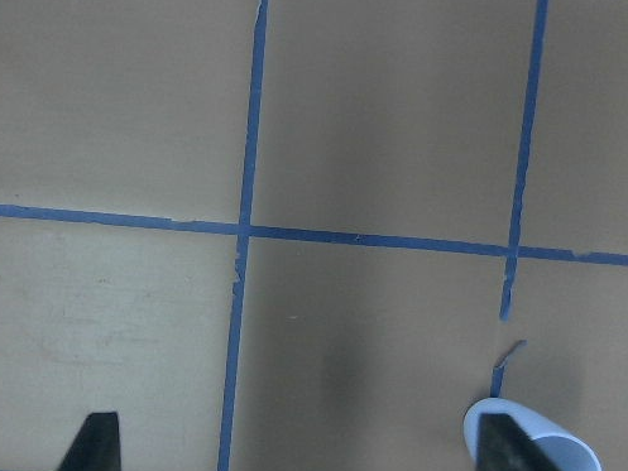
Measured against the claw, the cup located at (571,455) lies right.
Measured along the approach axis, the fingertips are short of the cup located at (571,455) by 11 inches.
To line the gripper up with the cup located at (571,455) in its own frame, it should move 9 inches to the right and 6 inches down.
